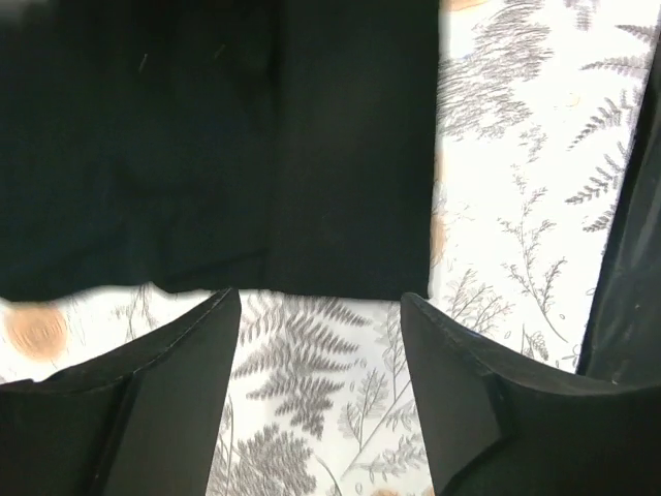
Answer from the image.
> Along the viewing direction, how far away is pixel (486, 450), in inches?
About 2.9 inches.
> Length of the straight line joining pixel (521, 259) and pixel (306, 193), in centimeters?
It's about 13.1 centimeters.
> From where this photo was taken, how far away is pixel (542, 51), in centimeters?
About 21.9 centimeters.
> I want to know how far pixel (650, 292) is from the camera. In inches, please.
Approximately 9.3 inches.
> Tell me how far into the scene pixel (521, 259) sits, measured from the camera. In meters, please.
The depth is 0.236 meters.
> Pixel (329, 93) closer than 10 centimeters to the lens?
nope
